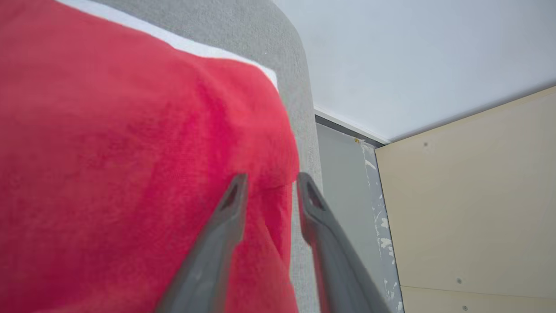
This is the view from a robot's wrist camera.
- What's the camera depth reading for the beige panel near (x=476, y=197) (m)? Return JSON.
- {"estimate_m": 0.659}
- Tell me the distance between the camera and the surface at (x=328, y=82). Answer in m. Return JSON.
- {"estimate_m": 0.602}
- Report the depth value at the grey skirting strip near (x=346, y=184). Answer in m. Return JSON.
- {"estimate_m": 0.766}
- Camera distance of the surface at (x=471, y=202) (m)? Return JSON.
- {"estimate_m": 0.665}
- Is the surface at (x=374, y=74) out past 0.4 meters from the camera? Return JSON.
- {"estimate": true}
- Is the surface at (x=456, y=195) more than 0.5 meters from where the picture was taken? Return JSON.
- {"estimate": true}
